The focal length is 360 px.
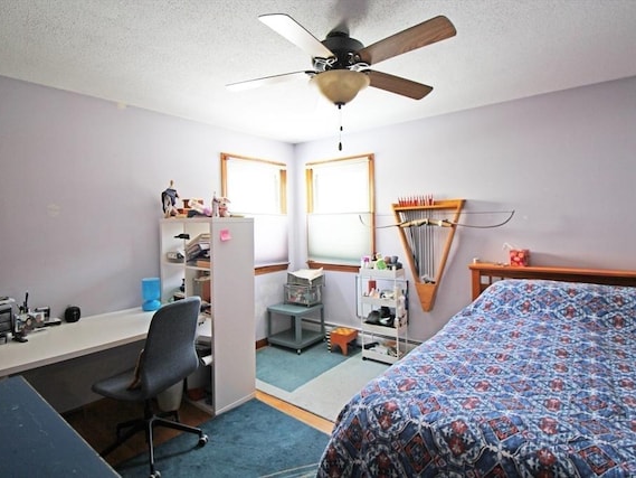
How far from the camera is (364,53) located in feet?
5.76

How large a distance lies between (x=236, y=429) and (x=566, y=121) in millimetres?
3434

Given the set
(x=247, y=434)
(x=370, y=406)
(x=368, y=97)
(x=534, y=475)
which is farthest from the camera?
(x=368, y=97)

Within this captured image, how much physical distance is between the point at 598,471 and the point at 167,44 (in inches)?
103

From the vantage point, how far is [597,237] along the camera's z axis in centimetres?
282

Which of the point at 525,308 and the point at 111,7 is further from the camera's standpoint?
the point at 525,308

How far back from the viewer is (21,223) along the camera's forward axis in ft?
8.08

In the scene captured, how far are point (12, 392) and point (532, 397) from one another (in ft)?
5.88

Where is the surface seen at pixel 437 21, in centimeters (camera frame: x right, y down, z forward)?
(47, -85, 142)

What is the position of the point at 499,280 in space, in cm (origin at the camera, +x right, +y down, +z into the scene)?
(161, 37, 322)

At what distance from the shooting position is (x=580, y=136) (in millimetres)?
2868

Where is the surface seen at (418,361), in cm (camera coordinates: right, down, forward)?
(51, 62, 184)

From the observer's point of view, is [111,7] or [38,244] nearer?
[111,7]

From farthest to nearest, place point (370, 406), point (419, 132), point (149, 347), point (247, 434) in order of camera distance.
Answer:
point (419, 132), point (247, 434), point (149, 347), point (370, 406)

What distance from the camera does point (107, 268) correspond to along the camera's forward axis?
289 cm

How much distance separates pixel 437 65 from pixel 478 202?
1426 millimetres

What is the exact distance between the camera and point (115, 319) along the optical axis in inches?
106

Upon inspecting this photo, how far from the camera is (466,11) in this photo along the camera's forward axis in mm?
1769

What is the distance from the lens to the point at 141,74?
2.39 m

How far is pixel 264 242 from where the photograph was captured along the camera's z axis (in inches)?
166

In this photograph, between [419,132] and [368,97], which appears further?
[419,132]

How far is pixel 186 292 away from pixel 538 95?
3.37m

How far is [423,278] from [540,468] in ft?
8.40
